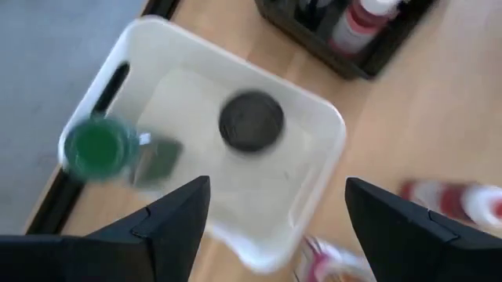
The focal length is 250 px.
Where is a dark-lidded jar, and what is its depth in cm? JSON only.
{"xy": [251, 121], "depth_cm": 16.5}
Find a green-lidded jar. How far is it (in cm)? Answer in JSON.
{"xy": [99, 147], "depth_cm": 16.1}
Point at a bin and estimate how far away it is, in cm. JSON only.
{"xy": [329, 124], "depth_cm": 21.3}
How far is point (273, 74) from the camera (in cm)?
28.3
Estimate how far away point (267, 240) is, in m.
0.260
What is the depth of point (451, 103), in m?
0.283
